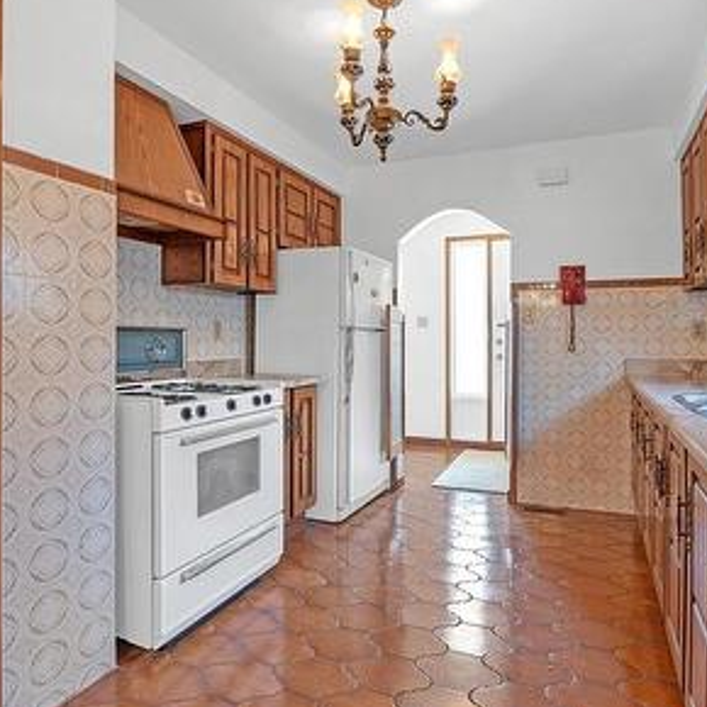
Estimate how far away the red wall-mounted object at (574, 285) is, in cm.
389.3
